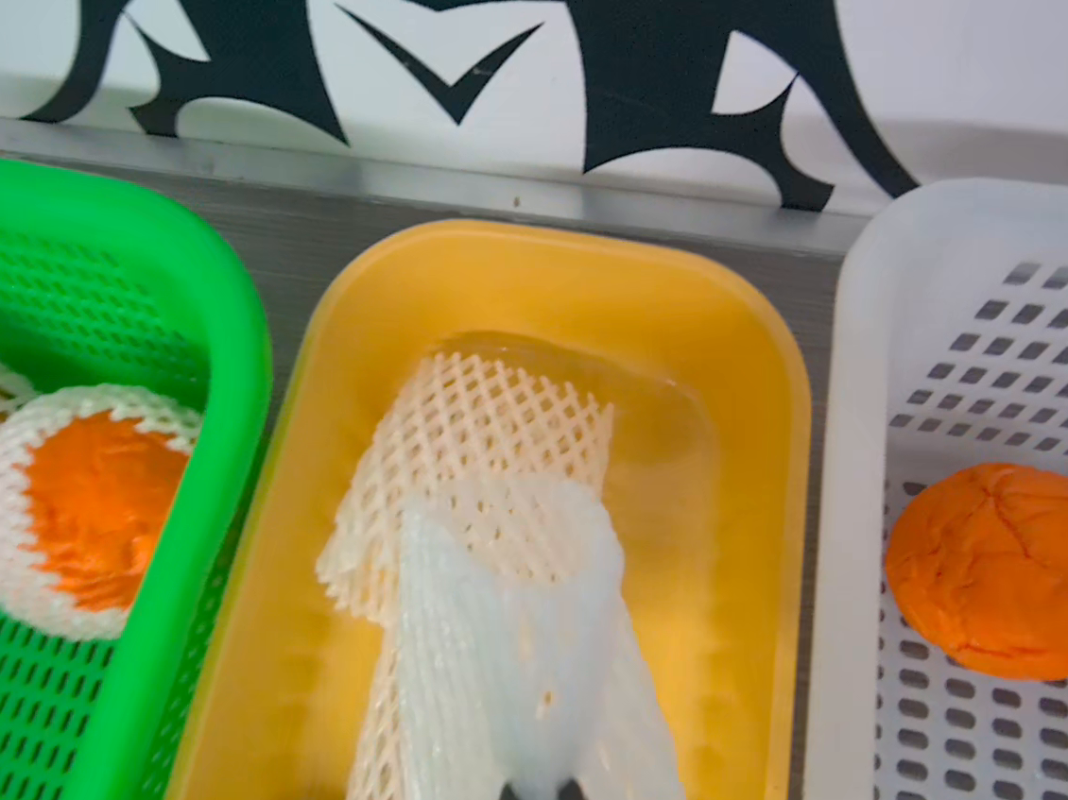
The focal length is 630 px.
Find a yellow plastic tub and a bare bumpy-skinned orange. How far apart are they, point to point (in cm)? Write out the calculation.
Yellow plastic tub: pixel (640, 321), depth ≈ 23.9 cm
Bare bumpy-skinned orange: pixel (1024, 577), depth ≈ 17.9 cm
Difference across the image ≈ 12.7 cm
Depth difference = 23.9 - 17.9 = 6.0 cm
Straight-line distance = √(difference across the image² + depth difference²) = √(12.7² + 6.0²) = 14.0 cm
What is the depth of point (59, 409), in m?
0.187
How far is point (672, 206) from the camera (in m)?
0.319
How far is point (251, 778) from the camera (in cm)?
19.5
